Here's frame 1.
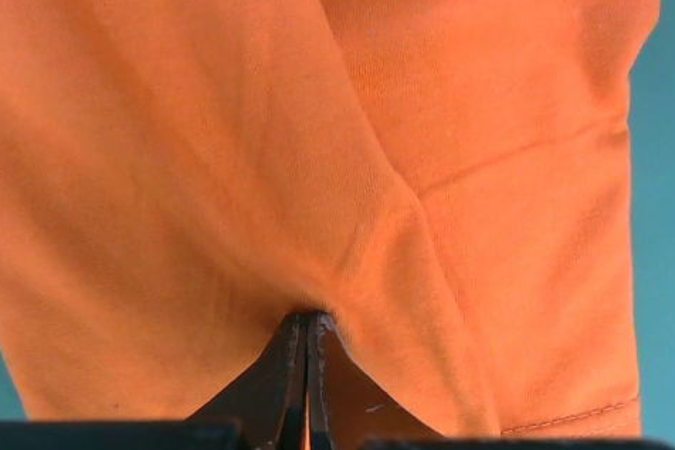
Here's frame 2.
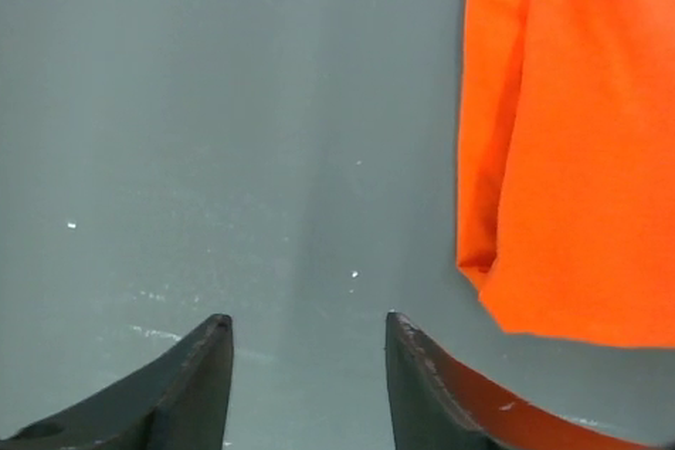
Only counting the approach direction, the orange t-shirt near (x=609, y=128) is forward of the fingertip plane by 0.074 m.
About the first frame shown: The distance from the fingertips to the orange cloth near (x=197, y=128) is 0.059 m.
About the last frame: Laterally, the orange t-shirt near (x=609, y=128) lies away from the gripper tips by 0.103 m right.
